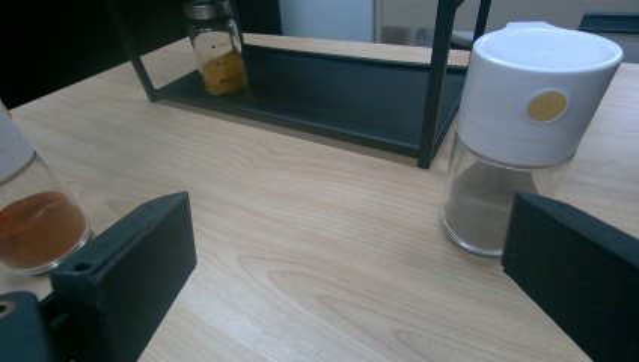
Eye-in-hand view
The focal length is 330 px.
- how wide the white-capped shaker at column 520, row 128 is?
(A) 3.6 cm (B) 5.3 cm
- B
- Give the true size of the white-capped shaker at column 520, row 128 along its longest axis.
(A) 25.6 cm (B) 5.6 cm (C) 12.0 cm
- C
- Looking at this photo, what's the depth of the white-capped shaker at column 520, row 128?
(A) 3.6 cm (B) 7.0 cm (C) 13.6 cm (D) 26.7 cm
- C
